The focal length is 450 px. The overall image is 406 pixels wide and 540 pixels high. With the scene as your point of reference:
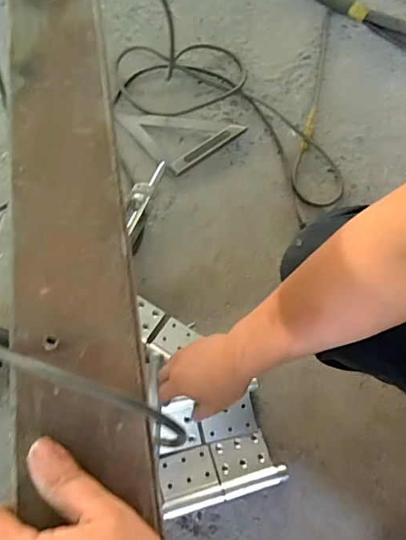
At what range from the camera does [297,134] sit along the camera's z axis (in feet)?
2.918

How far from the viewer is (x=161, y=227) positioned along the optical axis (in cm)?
78.3

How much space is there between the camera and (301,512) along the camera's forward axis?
0.644 meters

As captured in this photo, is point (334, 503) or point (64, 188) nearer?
point (64, 188)

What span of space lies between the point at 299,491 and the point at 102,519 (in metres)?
0.512

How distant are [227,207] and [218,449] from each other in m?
0.402

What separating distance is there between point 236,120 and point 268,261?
0.997 ft

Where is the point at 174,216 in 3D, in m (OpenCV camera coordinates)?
(-0.051, -0.094, 0.794)

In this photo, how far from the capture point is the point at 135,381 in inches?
10.65

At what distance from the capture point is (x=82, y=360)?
274mm

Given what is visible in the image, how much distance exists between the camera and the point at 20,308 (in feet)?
0.918

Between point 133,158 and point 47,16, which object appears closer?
point 47,16

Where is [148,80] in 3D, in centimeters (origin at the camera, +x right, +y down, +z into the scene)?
(-10.9, -38.1, 90.2)

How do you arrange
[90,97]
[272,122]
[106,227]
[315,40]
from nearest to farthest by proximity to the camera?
[106,227]
[90,97]
[272,122]
[315,40]

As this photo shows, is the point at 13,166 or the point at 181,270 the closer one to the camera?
the point at 13,166

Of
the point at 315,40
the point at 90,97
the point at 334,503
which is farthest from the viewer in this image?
the point at 315,40

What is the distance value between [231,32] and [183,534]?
945 millimetres

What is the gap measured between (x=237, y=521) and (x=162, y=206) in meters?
0.502

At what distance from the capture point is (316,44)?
99.8 centimetres

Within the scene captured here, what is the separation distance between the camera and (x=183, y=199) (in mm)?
805

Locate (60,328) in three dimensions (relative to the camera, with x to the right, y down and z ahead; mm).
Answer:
(-89, 37, 280)

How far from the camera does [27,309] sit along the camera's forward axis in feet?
0.920

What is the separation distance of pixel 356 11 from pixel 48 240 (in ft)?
3.384
